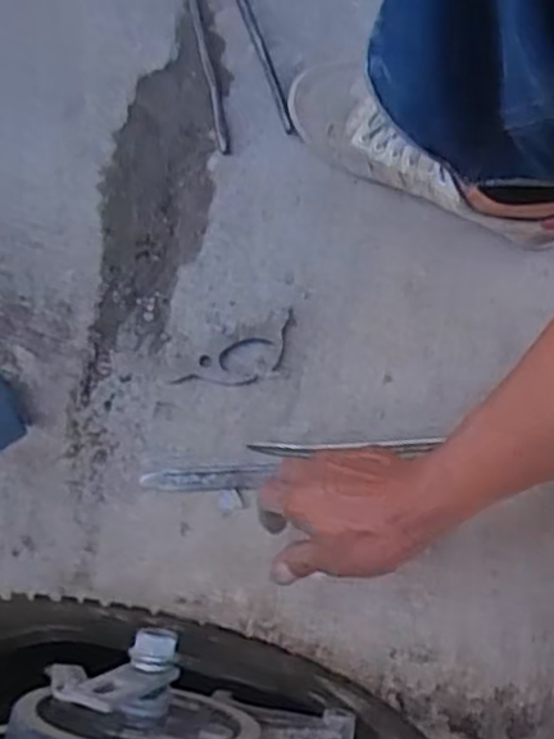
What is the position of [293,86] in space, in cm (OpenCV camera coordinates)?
(1.4, -25.8, 71.9)

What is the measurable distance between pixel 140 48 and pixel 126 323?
261mm

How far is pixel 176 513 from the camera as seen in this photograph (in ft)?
2.363

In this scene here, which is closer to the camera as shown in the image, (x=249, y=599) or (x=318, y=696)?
(x=318, y=696)

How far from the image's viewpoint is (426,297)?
718mm

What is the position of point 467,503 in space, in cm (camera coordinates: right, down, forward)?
(11.2, 7.8, 48.0)

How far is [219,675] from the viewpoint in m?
0.570

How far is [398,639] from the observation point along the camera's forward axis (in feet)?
2.306

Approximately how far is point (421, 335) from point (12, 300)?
0.364 metres

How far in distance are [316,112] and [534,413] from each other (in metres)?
0.399

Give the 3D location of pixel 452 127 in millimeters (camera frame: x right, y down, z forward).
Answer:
(111, -154, 496)

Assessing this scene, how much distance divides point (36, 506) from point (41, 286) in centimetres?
18.9

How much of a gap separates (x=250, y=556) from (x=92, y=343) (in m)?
0.230

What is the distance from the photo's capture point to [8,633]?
0.541 metres

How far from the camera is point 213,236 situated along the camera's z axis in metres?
0.737

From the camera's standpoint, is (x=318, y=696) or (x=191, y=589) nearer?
(x=318, y=696)

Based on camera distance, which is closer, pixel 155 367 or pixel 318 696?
pixel 318 696

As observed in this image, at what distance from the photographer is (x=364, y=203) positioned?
72.4cm

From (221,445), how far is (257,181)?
0.783ft

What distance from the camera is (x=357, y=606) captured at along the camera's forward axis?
0.708 metres

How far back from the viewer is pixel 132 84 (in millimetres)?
746
